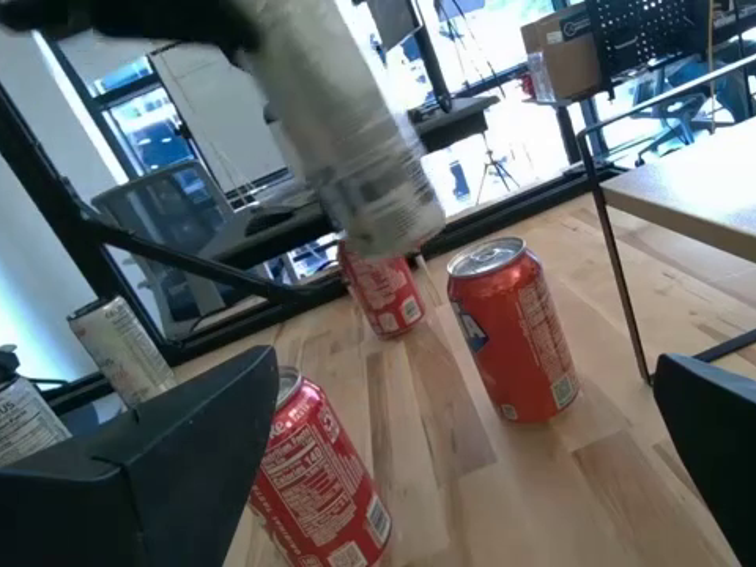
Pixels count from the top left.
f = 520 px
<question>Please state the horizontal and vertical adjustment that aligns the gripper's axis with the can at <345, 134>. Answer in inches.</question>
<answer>2.1 to the left and 1.4 up</answer>
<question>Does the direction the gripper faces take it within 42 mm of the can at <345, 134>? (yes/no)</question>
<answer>no</answer>
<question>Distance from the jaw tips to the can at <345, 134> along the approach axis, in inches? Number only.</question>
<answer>6.4</answer>
